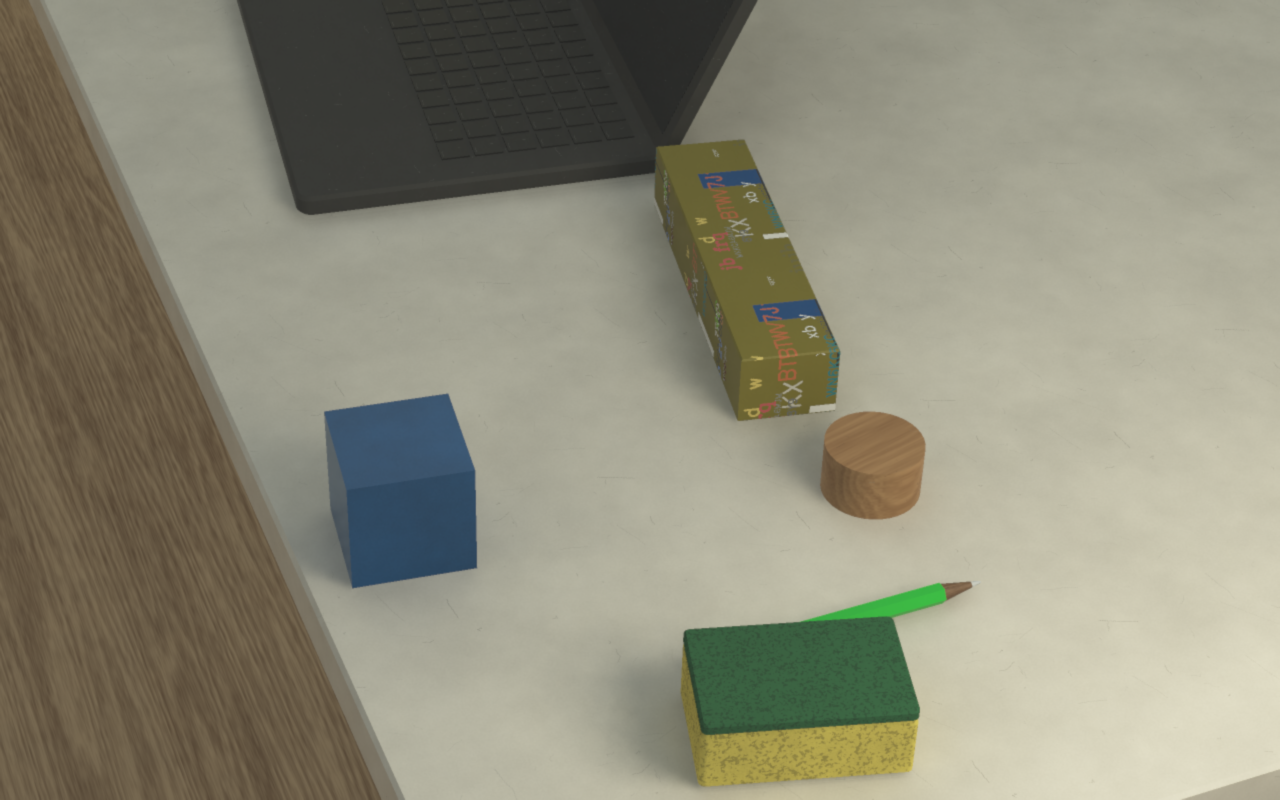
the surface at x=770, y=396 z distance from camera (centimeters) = 121
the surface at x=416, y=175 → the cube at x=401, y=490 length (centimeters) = 32
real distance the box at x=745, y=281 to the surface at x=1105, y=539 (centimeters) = 23
